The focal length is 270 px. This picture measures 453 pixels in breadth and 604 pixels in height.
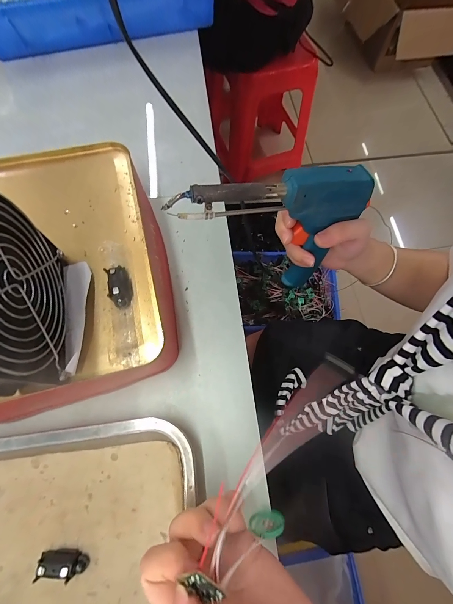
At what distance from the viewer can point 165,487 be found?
0.23 m

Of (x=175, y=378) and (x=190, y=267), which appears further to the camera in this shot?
(x=190, y=267)

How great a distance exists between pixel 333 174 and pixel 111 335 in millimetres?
232

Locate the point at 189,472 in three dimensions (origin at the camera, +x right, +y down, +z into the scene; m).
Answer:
(-0.031, 0.147, 0.227)

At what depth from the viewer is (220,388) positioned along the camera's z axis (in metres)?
0.27

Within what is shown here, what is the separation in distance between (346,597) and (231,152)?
63.48 inches

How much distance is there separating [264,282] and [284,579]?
0.67m

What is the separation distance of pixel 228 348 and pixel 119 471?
5.89 inches

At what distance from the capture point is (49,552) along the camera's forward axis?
21.7 centimetres

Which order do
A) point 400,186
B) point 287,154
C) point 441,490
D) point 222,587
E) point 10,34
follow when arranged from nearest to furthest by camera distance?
1. point 222,587
2. point 441,490
3. point 10,34
4. point 287,154
5. point 400,186

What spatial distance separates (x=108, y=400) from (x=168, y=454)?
8.0 cm

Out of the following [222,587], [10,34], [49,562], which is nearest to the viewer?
[222,587]

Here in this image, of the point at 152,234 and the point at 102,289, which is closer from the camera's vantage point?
the point at 102,289

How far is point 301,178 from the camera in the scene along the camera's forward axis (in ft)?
0.71

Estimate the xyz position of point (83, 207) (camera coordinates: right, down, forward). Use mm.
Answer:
(-137, -91, 266)

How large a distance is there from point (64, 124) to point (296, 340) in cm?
57.1

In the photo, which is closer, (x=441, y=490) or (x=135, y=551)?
(x=441, y=490)

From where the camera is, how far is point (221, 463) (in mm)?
239

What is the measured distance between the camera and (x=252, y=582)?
16.8 centimetres

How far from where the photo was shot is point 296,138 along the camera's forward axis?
1299 millimetres

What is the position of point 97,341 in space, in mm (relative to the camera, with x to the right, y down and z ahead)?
(-105, 33, 223)

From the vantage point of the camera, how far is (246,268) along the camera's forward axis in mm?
820

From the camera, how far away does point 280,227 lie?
0.27 metres
